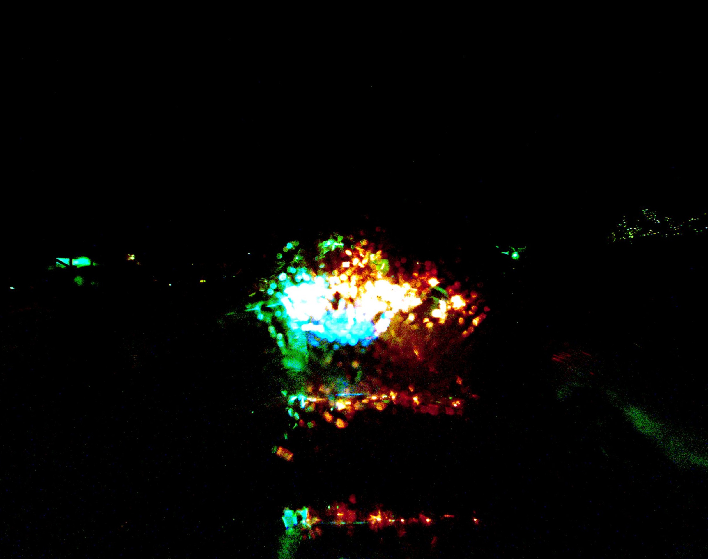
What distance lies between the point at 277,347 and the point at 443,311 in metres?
6.04

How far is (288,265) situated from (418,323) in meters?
8.49

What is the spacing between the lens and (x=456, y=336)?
820cm

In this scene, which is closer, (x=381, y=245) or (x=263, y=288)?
(x=263, y=288)

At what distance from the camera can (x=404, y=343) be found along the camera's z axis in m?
7.45

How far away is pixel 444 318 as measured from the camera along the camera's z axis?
10.2 meters

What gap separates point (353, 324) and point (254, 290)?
28298 mm

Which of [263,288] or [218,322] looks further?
[263,288]

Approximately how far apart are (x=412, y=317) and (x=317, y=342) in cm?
550

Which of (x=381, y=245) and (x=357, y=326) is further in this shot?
(x=381, y=245)

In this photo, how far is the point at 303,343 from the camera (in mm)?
6178

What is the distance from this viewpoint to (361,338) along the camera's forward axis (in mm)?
6145

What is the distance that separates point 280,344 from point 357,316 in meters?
2.54

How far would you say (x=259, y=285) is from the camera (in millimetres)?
32255

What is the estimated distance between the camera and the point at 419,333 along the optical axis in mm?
9563

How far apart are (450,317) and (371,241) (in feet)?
134

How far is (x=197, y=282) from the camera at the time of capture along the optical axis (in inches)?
747

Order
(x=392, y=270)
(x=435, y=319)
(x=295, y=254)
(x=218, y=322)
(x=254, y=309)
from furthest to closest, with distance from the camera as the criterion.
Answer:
(x=392, y=270) > (x=254, y=309) > (x=295, y=254) > (x=218, y=322) > (x=435, y=319)

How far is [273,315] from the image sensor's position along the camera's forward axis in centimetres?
1565

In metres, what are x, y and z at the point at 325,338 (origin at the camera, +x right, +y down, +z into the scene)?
(-0.63, 1.27, 6.19)

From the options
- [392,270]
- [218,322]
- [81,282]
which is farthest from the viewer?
[392,270]

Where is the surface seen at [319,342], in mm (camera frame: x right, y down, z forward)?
(-761, 1361, 6196)

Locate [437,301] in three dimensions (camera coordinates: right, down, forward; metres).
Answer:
(3.05, 0.79, 10.27)
